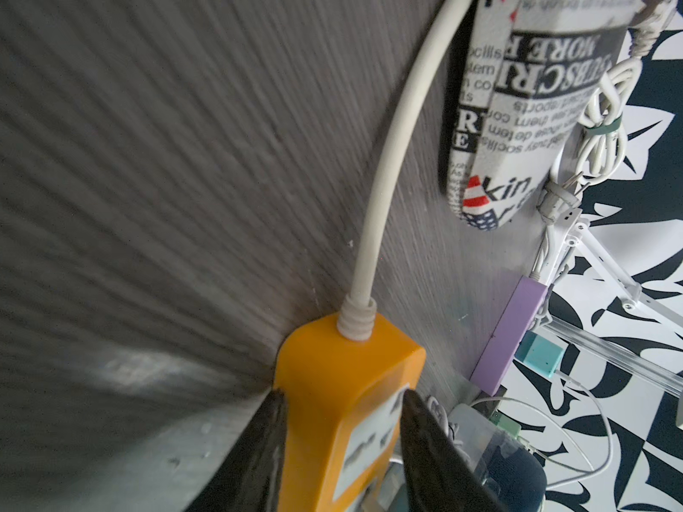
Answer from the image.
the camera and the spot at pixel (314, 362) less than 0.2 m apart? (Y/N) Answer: Y.
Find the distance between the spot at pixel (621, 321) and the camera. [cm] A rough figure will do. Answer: 71 cm.
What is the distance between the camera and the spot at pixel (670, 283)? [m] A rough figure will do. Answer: 0.54 m.
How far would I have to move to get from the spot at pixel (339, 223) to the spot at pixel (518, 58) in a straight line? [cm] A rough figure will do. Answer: 7 cm.
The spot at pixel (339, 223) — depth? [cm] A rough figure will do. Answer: 9 cm.
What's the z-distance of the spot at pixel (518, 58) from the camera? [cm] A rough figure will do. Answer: 8 cm.
